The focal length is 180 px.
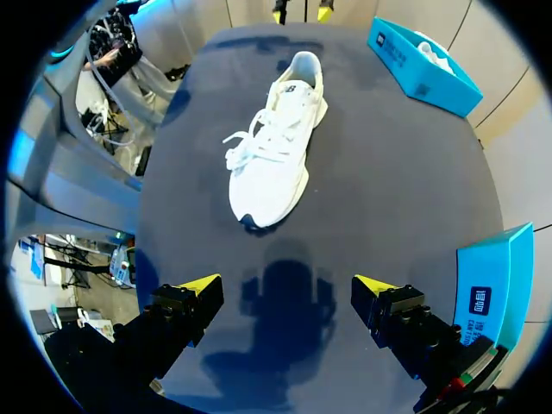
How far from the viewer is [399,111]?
325mm

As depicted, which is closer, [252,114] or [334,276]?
[334,276]

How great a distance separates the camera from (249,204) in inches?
8.89

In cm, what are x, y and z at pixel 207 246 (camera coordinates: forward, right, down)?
(26.0, -12.6, 5.3)

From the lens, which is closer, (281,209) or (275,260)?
(281,209)

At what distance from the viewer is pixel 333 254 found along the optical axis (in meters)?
0.26

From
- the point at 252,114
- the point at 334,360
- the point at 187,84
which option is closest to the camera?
the point at 334,360

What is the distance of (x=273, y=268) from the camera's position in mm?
251

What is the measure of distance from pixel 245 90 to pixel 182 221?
0.31 meters

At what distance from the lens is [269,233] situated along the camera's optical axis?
26.4cm

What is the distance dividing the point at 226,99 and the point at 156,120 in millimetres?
1363

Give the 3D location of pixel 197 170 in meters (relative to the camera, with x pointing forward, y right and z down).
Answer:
(0.291, -0.164, -0.075)

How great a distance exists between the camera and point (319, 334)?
22.6cm

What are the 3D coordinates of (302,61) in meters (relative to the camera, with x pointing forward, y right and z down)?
(0.229, 0.024, -0.256)

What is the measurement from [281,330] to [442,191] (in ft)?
1.31

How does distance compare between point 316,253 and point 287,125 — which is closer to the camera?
point 287,125

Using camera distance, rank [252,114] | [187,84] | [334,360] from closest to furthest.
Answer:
[334,360] < [252,114] < [187,84]

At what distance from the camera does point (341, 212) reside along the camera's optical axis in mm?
270

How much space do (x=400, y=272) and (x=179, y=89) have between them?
0.68 m

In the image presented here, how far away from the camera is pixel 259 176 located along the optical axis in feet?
0.73

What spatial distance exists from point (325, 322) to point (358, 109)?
402 millimetres

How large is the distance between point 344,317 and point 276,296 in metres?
0.11

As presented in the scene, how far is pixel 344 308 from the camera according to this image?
0.23m
